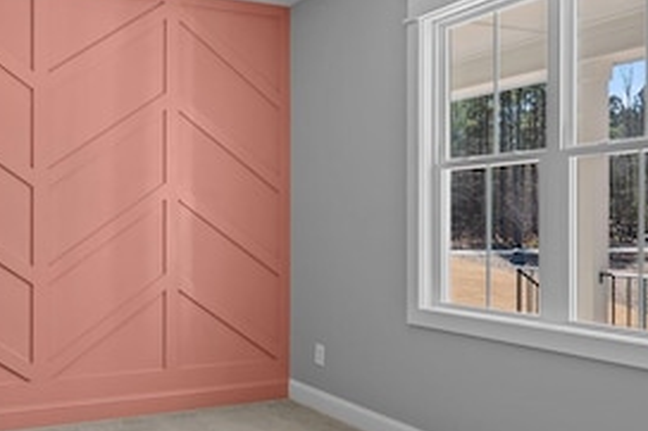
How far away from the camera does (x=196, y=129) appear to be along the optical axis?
4.58m

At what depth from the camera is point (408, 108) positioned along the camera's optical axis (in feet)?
13.2

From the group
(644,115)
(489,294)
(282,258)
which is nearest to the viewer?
(644,115)

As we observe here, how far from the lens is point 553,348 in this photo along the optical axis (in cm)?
328

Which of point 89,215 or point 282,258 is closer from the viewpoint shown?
point 89,215

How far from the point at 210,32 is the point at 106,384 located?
2355 millimetres

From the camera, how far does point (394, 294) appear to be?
413cm

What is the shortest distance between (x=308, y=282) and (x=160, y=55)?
5.76ft

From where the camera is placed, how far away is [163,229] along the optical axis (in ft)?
14.6

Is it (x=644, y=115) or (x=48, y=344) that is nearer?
(x=644, y=115)

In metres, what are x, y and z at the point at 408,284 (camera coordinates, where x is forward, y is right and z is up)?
(4.01, 0.41, -0.37)

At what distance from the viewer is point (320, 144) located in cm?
470

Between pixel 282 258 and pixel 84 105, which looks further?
pixel 282 258

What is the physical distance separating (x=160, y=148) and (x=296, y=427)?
6.16 feet

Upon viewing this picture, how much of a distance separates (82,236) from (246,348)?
1.37 m

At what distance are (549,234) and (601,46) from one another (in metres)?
0.88

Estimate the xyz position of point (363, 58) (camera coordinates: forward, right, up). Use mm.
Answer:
(4360, 194, 922)

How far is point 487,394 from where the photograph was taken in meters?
3.58

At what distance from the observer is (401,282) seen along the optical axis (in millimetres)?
4087

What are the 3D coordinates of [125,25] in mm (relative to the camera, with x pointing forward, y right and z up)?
(4281, -1235, 1186)

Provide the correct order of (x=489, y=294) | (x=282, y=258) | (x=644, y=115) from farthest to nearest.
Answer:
1. (x=282, y=258)
2. (x=489, y=294)
3. (x=644, y=115)

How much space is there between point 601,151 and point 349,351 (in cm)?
188

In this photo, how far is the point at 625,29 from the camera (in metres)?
3.53
